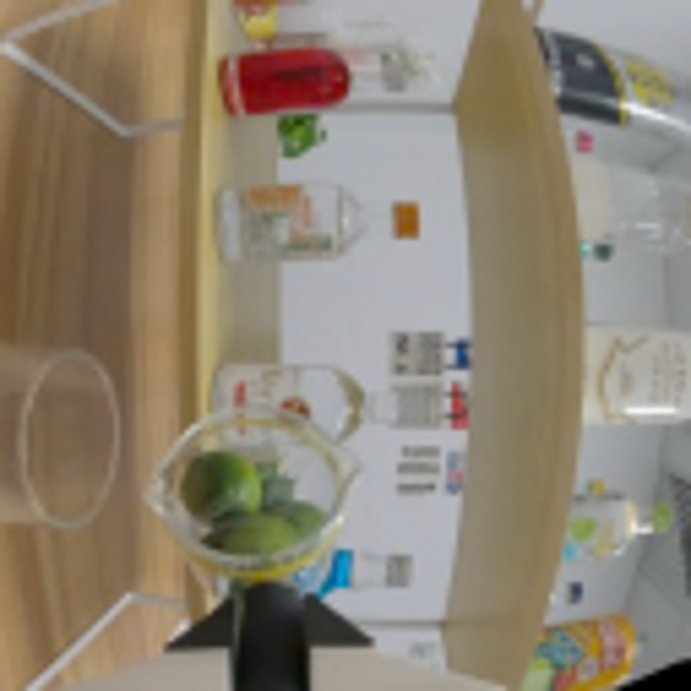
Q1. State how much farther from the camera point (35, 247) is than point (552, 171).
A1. 0.090 meters

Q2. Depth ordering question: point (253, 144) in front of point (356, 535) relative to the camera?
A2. yes

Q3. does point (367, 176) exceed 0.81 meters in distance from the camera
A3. yes

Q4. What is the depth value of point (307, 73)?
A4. 0.220 meters

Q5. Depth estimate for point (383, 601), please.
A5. 2.043 meters

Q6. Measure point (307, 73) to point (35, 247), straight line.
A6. 0.224 meters

